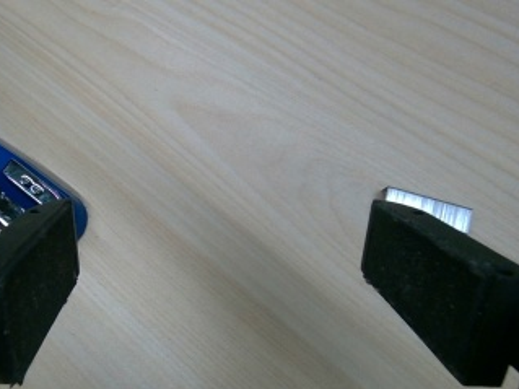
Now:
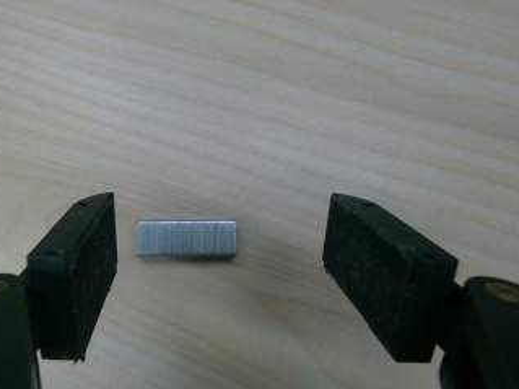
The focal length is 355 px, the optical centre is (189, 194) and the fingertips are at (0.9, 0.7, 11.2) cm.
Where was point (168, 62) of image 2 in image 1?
[432, 73]
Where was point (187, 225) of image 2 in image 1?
[431, 202]
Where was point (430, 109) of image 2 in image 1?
out of view
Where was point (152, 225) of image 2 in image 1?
[400, 193]
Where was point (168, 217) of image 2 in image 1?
[416, 191]
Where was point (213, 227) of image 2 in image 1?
[454, 210]
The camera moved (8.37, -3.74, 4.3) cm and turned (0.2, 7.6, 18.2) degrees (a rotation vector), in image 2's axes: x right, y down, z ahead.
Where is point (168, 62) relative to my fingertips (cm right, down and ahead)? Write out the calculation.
Match in image 1: (432, 73)
Lens distortion: small
Without the rotation = (432, 73) rotated by (-0.2, -7.6, -18.2) degrees = (324, 25)
Parallax in x = 324 - 168 = 156 px
Pixels from centre = 324 - 189 = 135 px
Depth = (focal length × move right - pixels from centre × move ahead) / parallax = (355 × 8.37 - 135 × 4.3) / 156 = (2971.35 - 580.5) / 156 = 2390.85 / 156 = 15.3 cm
Right of the camera = (x - centre x) × depth / focal length = (168 - 189) × 15.3 / 355 = -0.9 cm
Down from the camera = (y - centre y) × depth / focal length = (62 - 194) × 15.3 / 355 = -5.7 cm
From the fingertips = (right, down, depth) - fingertips = (-0.9, -5.7, 15.3) - (0.9, 0.7, 11.2) = (-1.8, -6.4, 4.1) cm
Would closing now pinch that exact spot? no
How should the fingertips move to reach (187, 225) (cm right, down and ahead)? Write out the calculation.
Match in image 1: (431, 202)
Lens distortion: small
Without the rotation = (431, 202) rotated by (-0.2, -7.6, -18.2) degrees = (360, 139)
Parallax in x = 360 - 187 = 173 px
Pixels from centre = 360 - 189 = 171 px
Depth = (focal length × move right - pixels from centre × move ahead) / parallax = (355 × 8.37 - 171 × 4.3) / 173 = (2971.35 - 735.3) / 173 = 2236.05 / 173 = 12.9 cm
Right of the camera = (x - centre x) × depth / focal length = (187 - 189) × 12.9 / 355 = -0.1 cm
Down from the camera = (y - centre y) × depth / focal length = (225 - 194) × 12.9 / 355 = 1.1 cm
From the fingertips = (right, down, depth) - fingertips = (-0.1, 1.1, 12.9) - (0.9, 0.7, 11.2) = (-1.0, 0.4, 1.7) cm
Would closing now pinch that exact spot? maybe
